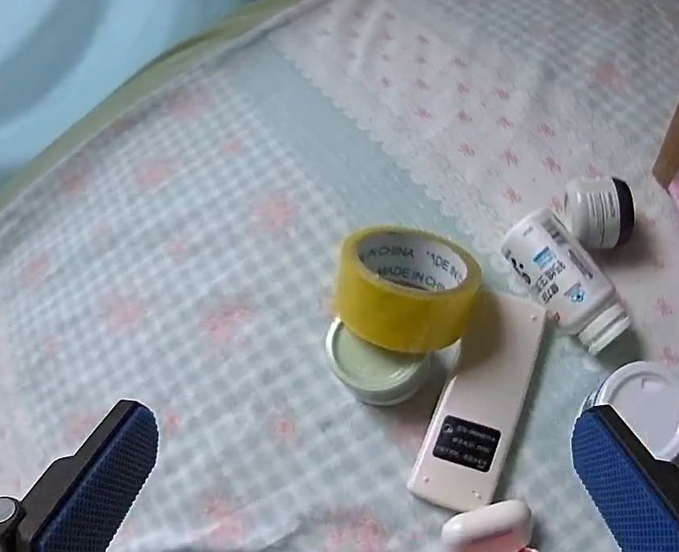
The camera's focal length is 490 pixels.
(1) Which is the more distant of the spot at pixel column 114, row 328 and the spot at pixel column 390, row 438? Use a full sentence.
Solution: Comparing how far the spot at pixel column 114, row 328 and the spot at pixel column 390, row 438 are from the camera, the farther is the spot at pixel column 114, row 328.
(2) How far away does the spot at pixel column 600, row 2 sit from the point where this was shot? Use a full sentence.
Solution: Relative to the camera, the spot at pixel column 600, row 2 sits at a depth of 0.465 m.
(3) Distance of the spot at pixel column 217, row 294 from the lens? Use a full sentence.
Solution: In this image, the depth of the spot at pixel column 217, row 294 is roughly 0.414 m.
(4) The spot at pixel column 282, row 513 and the spot at pixel column 503, row 533: which is further from the camera? Use a full sentence.
Solution: Of the spot at pixel column 282, row 513 and the spot at pixel column 503, row 533, the one farther from the camera is the spot at pixel column 282, row 513.
